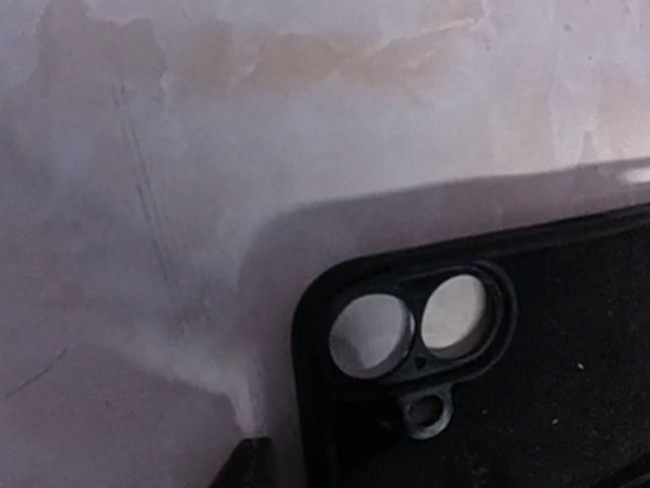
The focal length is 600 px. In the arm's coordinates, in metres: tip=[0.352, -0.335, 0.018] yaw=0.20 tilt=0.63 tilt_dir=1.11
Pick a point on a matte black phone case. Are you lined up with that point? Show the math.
Matte black phone case: pixel (630, 352)
Going straight down, the gripper lands at: (345, 448)
Offset right in the picture ≈ 0.074 m
Offset up in the picture ≈ 0.005 m
Picture right, in the arm's axes = (cos(yaw), sin(yaw)) = (cos(0.20), sin(0.20)) = (0.980, 0.199)
Picture up, in the arm's axes = (-sin(yaw), cos(yaw)) = (-0.199, 0.980)
Move = offset right × picture right + offset up × picture up = 0.074 × (0.980, 0.199) + 0.005 × (-0.199, 0.980) = (0.072, 0.020) m
New position = tip + move = (0.352, -0.335) + (0.072, 0.020) = (0.424, -0.315) m
Length of the move = √(0.072² + 0.020²) = 0.075 m
Lined up (within 0.02 m)? 0.075 ≥ 0.02, so no
